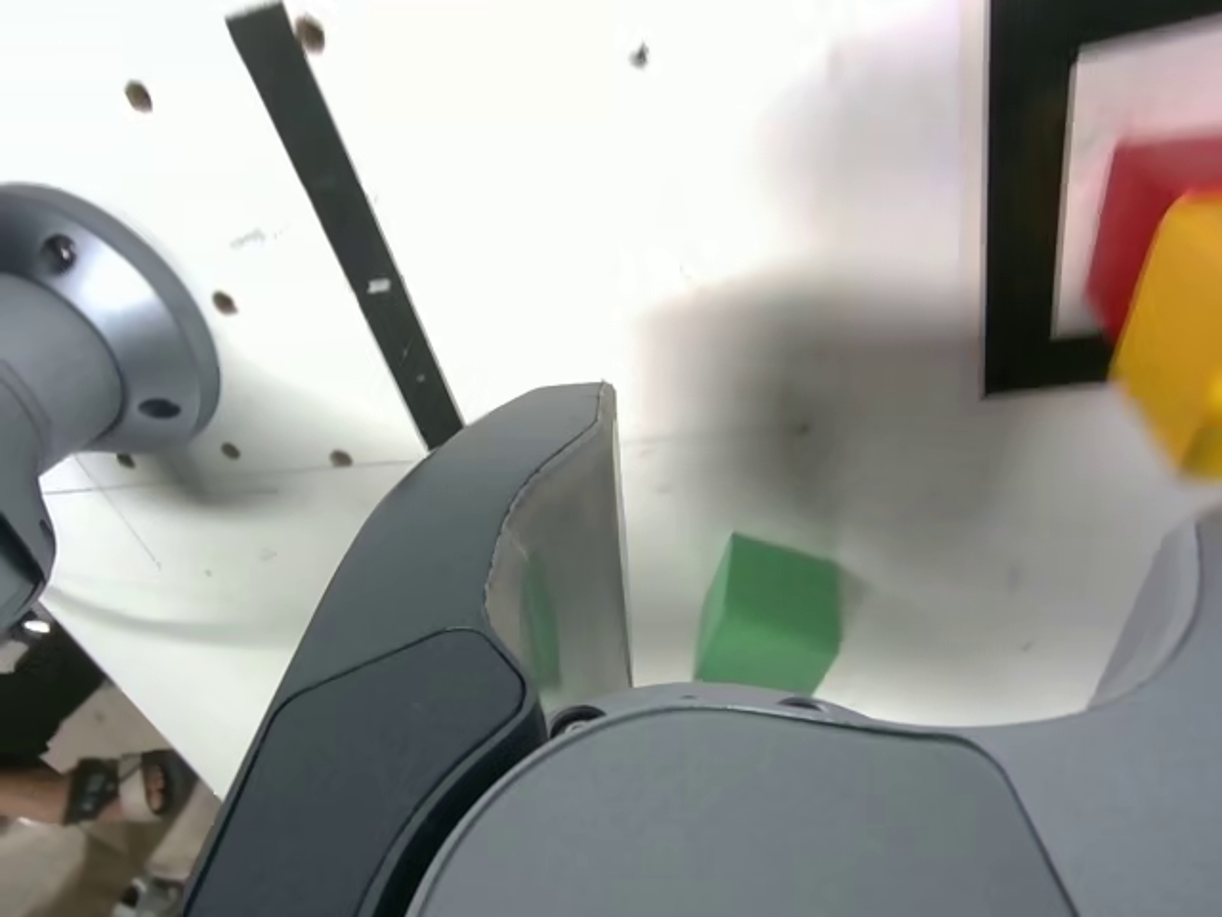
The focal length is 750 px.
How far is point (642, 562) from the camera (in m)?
0.29
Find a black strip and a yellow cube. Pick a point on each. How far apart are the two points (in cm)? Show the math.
Black strip: at (273, 58), depth ≈ 20.7 cm
Yellow cube: at (1169, 354), depth ≈ 14.0 cm
Offset in the image plane ≈ 22.1 cm
Depth offset = 20.7 − 14.0 = 6.7 cm
Distance = √(offset in the image plane² + depth offset²) = √(22.1² + 6.7²) = 23.1 cm
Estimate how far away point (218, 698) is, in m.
0.43
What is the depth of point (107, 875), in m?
1.69
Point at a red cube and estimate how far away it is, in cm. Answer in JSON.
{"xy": [1159, 172], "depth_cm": 15.8}
